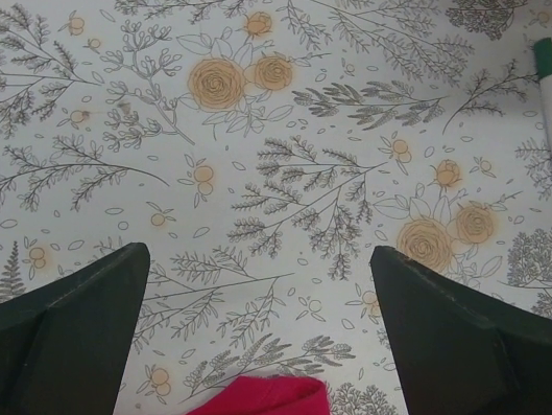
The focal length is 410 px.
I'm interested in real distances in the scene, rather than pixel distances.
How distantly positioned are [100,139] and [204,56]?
9.2 centimetres

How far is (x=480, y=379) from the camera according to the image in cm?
7.8

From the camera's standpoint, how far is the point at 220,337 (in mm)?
257

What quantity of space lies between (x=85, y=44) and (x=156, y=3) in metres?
0.058

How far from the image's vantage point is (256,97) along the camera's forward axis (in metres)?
0.286

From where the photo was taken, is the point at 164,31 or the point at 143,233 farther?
the point at 164,31

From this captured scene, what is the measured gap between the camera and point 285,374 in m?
0.258

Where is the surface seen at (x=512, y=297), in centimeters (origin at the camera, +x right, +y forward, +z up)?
(16.1, 28.2, -6.1)

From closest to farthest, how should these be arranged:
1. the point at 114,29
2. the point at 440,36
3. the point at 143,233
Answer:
the point at 143,233 < the point at 114,29 < the point at 440,36

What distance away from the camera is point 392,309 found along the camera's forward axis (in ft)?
0.422

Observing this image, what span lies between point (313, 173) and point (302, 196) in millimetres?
18

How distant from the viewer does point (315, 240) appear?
27.4cm

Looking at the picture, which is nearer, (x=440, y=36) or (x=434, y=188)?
(x=434, y=188)

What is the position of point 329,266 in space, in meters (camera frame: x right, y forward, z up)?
(0.035, 0.272, -0.039)

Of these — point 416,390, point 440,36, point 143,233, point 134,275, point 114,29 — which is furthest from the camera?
point 440,36

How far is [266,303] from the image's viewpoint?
0.865ft

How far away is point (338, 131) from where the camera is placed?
0.288 metres

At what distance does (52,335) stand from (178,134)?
209 mm

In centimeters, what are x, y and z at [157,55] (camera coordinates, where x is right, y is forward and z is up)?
(-8.4, 28.4, 10.6)

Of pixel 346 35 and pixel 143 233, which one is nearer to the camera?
pixel 143 233

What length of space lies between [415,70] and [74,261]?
0.272 m

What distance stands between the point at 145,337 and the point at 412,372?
7.36 inches

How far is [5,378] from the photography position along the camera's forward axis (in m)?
0.067
